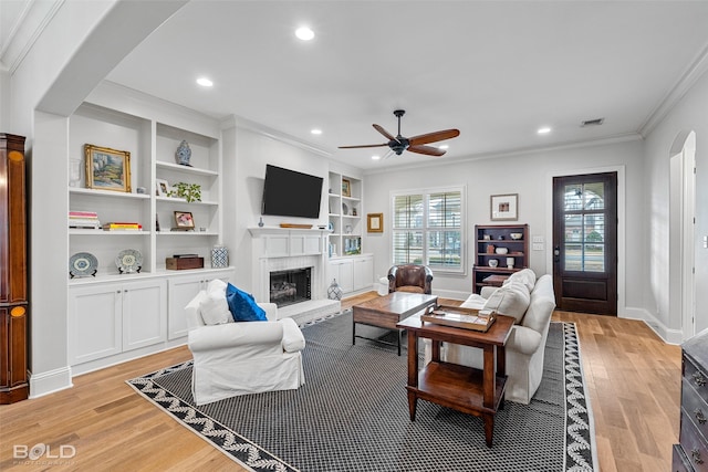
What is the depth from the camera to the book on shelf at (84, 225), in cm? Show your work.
Opposite edges: (68, 224), (101, 225)
Actual size across the view ≈ 32.2 cm
Size in the image = sqrt((101 - 68)^2 + (225 - 224)^2) = 33 px
Focal length ≈ 330 px
Distance = focal length * actual size / size in the image = 330 * 32.2 / 33 = 322.0 cm
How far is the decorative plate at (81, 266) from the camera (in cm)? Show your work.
Opposite edges: (68, 264), (98, 264)
Actual size across the view ≈ 29.5 cm
Size in the image = 98 - 68 = 30 px
Distance = focal length * actual size / size in the image = 330 * 29.5 / 30 = 324.5 cm
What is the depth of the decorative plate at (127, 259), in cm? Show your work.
Opposite edges: (115, 261), (143, 261)
Actual size across the view ≈ 30.2 cm
Size in the image = 143 - 115 = 28 px
Distance = focal length * actual size / size in the image = 330 * 30.2 / 28 = 355.9 cm
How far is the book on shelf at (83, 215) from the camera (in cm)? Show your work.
Opposite edges: (68, 214), (97, 215)
Actual size across the view ≈ 28.9 cm
Size in the image = sqrt((97 - 68)^2 + (215 - 214)^2) = 29 px
Distance = focal length * actual size / size in the image = 330 * 28.9 / 29 = 328.9 cm
